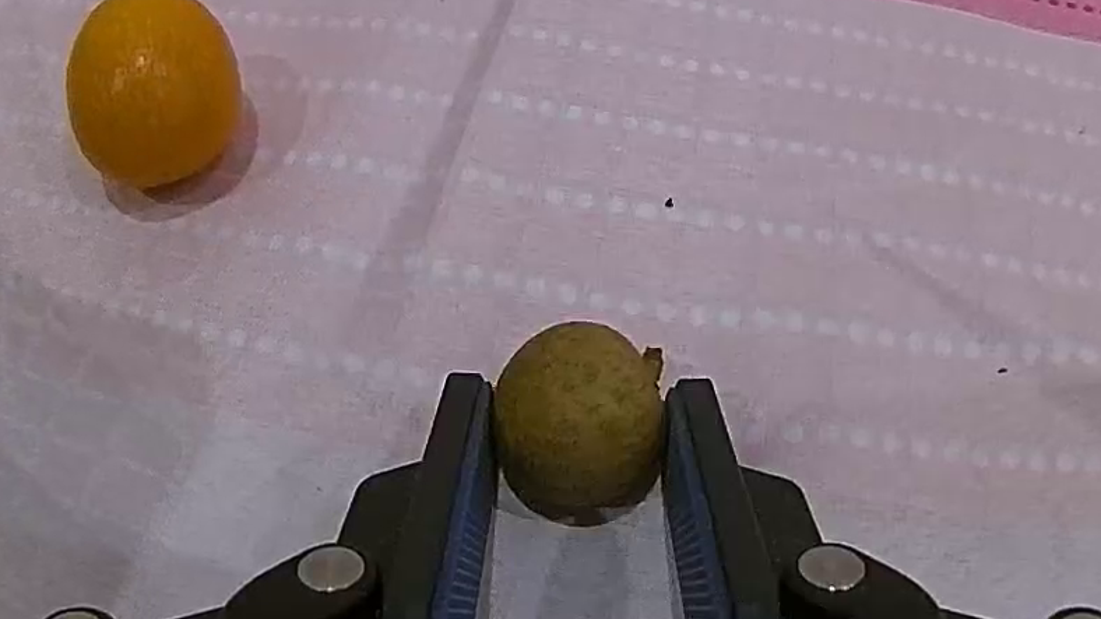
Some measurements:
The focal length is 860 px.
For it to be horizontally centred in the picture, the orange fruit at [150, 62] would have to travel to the right.
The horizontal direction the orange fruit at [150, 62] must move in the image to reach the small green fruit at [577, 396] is right.
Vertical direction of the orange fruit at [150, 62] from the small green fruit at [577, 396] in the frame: up
